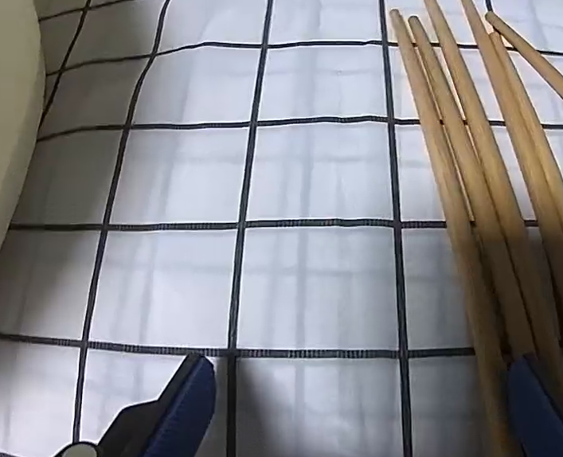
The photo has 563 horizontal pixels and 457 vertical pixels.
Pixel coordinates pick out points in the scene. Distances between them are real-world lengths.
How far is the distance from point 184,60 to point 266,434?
139 mm

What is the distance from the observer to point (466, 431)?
113mm

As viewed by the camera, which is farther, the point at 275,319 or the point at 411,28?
the point at 411,28

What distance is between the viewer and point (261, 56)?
17.9 centimetres

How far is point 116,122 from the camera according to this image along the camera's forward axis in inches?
6.85

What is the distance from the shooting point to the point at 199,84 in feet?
0.580

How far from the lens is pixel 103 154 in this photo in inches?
6.61

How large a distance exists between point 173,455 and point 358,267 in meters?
0.074

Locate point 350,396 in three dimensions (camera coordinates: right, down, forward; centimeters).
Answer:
(1.7, 4.4, 12.2)

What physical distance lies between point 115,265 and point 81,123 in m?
0.064

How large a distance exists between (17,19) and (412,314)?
16.1 cm

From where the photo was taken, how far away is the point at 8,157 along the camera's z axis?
0.143 metres

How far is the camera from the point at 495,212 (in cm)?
13.7

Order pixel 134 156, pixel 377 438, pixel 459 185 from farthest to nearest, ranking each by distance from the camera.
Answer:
pixel 134 156 > pixel 459 185 > pixel 377 438

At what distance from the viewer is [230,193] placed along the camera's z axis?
154 millimetres

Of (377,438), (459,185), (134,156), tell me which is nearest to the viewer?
(377,438)

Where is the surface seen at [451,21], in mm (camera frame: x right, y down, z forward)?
(66, -85, 177)

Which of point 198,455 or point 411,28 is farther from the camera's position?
point 411,28

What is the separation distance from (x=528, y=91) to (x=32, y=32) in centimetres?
19.0

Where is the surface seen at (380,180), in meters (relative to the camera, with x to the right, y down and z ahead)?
(0.030, -0.015, 0.149)

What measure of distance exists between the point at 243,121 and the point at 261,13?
0.184ft

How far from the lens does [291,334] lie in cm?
13.2

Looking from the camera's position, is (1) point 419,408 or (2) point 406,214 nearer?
(1) point 419,408
